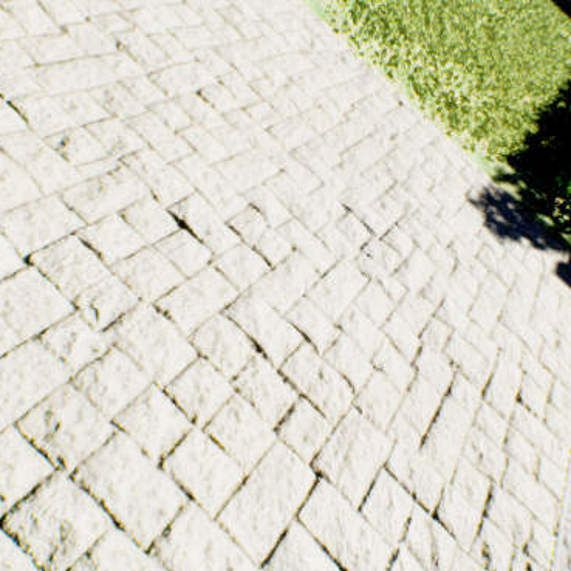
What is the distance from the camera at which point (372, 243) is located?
563 centimetres

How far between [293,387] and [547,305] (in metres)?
4.36

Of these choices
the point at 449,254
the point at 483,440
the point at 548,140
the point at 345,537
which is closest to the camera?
the point at 345,537

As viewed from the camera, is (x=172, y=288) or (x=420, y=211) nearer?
(x=172, y=288)

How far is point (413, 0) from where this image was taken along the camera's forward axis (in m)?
11.2

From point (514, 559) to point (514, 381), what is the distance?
1.87 meters

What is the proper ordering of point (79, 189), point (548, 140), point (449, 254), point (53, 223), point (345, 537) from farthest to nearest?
point (548, 140)
point (449, 254)
point (79, 189)
point (53, 223)
point (345, 537)

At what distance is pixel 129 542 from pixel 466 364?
356 centimetres

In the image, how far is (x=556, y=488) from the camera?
4821 millimetres

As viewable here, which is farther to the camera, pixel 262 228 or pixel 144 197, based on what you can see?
pixel 262 228

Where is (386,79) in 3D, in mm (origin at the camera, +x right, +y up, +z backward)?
(1756, 3573, -8176)

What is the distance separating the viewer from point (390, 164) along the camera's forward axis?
6.74m

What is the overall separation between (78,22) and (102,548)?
16.6ft

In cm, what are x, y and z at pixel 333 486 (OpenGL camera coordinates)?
(39, -152, -389)

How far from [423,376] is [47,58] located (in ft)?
15.7

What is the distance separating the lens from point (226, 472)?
363cm

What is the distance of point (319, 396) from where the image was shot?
14.0 feet

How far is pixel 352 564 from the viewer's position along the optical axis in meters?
3.64

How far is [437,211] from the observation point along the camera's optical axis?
6.63 meters

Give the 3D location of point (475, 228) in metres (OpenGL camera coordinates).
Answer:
(2.79, 0.83, -6.84)

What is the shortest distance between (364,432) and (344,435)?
0.21 meters

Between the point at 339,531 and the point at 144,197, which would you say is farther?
the point at 144,197

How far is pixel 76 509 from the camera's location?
3195 mm
